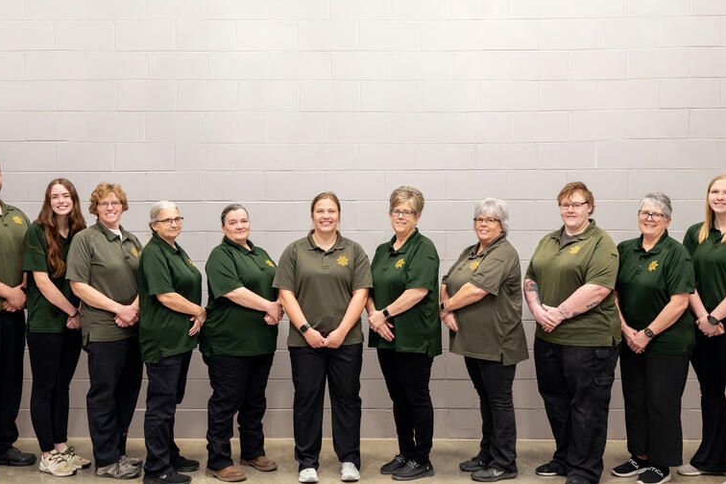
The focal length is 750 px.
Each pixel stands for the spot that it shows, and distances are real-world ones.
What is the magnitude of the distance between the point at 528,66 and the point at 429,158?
2.77ft

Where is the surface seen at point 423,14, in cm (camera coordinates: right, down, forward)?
(38, -142, 469)

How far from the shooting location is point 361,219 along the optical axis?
15.6ft

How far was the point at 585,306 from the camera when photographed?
3790 millimetres

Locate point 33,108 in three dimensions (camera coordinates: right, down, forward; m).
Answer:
(-2.07, -0.84, 4.85)

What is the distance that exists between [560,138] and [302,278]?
1.89m

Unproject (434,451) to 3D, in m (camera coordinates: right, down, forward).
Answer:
(0.43, 1.27, 4.56)

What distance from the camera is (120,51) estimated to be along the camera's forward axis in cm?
481

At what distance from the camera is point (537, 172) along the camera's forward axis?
4.68m

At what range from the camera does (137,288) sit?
411 centimetres

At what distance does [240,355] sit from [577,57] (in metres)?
2.72

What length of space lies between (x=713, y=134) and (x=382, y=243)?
2.16 metres

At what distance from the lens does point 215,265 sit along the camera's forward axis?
3.96 metres

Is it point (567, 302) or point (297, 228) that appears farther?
point (297, 228)

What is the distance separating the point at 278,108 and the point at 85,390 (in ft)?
7.11

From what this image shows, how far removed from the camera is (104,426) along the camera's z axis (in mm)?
4070

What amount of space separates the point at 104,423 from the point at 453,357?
209 centimetres

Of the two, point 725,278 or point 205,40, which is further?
point 205,40

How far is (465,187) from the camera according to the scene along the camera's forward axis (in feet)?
15.5

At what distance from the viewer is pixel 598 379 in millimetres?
3847
